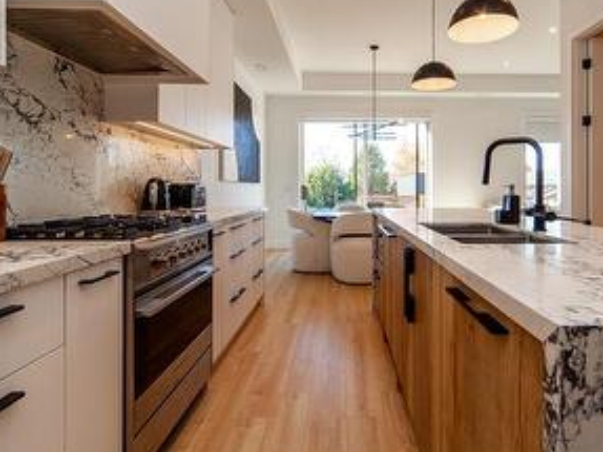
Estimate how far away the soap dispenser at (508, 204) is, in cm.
218.6
